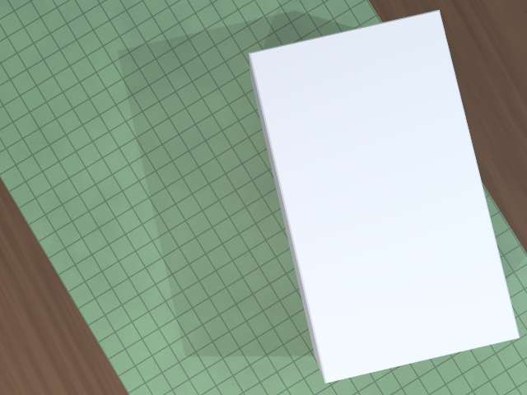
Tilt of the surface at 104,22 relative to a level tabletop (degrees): 0°
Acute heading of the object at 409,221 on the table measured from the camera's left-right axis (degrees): 77°
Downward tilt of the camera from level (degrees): 88°
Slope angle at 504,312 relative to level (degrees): 0°
